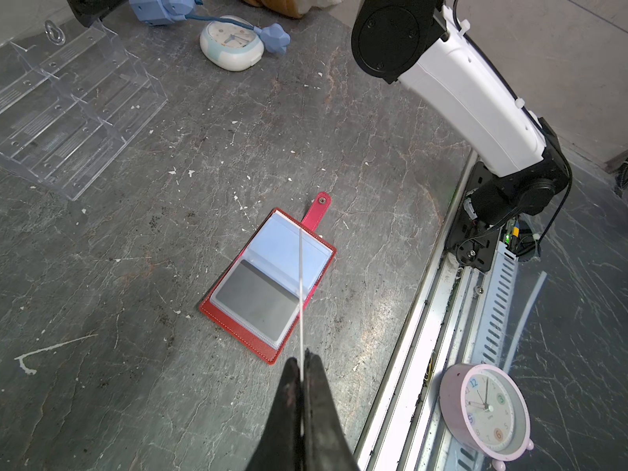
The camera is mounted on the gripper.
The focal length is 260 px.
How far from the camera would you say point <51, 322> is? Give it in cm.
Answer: 26.9 cm, roughly.
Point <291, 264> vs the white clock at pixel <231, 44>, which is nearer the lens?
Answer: Pretty sure it's point <291, 264>.
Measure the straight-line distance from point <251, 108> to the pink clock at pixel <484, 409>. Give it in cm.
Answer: Close to 50.1 cm.
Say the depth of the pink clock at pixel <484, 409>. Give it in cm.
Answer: It's 31.1 cm away.
